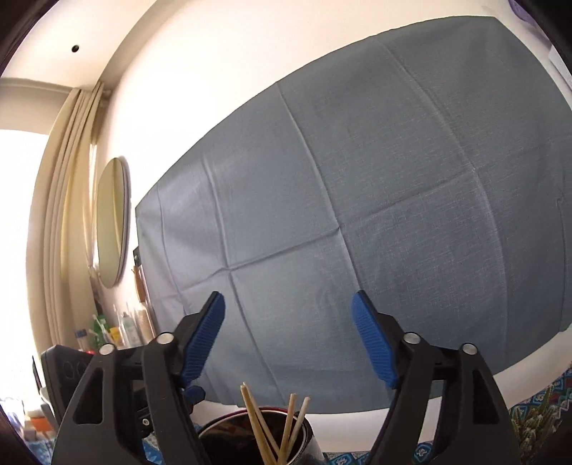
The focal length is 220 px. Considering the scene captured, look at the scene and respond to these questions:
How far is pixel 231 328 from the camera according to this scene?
38.5 cm

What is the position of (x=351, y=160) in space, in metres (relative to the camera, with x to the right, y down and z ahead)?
(0.092, -0.109, 0.284)

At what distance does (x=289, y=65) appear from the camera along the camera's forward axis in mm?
331

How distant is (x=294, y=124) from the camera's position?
32.6cm

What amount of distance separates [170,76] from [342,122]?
2.299ft

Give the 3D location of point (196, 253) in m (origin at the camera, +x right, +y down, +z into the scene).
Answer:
(-0.187, 0.031, 0.433)

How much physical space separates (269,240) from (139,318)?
1.786ft

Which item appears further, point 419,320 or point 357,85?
point 357,85

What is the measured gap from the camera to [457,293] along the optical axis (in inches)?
8.36

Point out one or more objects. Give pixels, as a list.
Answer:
- holder (229, 440)
- round mirror (113, 222)

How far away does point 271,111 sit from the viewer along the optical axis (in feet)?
1.14

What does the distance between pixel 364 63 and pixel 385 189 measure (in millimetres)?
227

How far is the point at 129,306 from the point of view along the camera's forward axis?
0.65 m

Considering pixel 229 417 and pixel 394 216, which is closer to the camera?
pixel 229 417

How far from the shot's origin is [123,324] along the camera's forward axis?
58.4 centimetres

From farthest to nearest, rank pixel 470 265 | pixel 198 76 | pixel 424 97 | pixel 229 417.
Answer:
pixel 198 76 > pixel 424 97 > pixel 470 265 > pixel 229 417

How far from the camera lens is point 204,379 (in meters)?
0.45

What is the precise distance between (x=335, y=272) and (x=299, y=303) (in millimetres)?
74
